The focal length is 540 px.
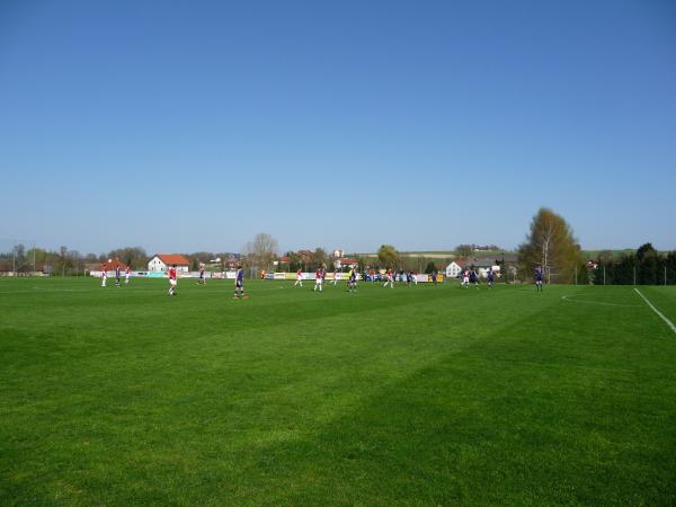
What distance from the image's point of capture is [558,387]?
8516mm

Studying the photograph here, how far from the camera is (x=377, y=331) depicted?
1573 cm

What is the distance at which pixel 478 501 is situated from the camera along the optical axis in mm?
4391

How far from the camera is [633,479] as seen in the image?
4828mm

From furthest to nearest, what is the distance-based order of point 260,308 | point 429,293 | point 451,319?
point 429,293 > point 260,308 > point 451,319

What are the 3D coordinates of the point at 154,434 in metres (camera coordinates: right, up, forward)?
(-2.01, -1.99, 5.95)

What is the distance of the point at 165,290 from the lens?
39688mm

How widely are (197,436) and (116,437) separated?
862mm

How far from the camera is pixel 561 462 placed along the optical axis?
522 cm

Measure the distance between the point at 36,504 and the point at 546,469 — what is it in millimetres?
4411

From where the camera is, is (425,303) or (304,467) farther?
(425,303)

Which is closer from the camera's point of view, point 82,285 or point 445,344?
point 445,344

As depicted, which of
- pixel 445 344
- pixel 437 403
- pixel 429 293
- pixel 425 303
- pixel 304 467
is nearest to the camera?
pixel 304 467

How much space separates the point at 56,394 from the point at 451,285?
2214 inches

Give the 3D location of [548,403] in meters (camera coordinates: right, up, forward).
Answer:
(2.89, -2.07, 7.44)

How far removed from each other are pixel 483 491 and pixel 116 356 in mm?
8440

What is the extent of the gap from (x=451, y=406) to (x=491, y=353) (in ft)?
16.0

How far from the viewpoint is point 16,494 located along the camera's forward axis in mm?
4453

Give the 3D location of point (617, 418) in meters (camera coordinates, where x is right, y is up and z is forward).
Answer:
(3.48, -2.05, 6.73)

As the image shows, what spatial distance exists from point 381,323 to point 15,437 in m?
13.1

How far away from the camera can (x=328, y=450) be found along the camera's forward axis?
5543 millimetres

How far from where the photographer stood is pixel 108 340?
12883 mm

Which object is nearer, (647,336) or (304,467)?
(304,467)
